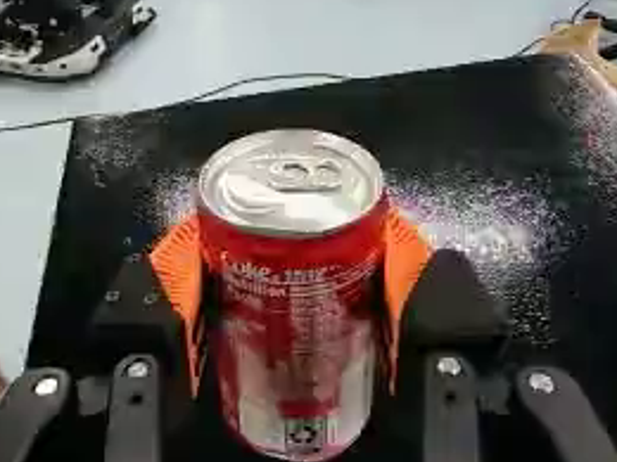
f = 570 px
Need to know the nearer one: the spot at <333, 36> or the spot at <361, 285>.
The spot at <361, 285>, I think.
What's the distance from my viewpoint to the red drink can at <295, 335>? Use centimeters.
Estimated at 18.0 centimeters.
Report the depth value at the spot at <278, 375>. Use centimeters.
Estimated at 19.2 centimeters.
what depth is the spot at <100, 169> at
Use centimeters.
Looks like 43.3 centimeters.
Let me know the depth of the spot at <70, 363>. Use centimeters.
It's about 32.0 centimeters away.
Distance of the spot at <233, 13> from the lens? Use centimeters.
Estimated at 237.0 centimeters.
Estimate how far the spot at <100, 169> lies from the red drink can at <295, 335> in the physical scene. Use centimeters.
I get 30.7 centimeters.
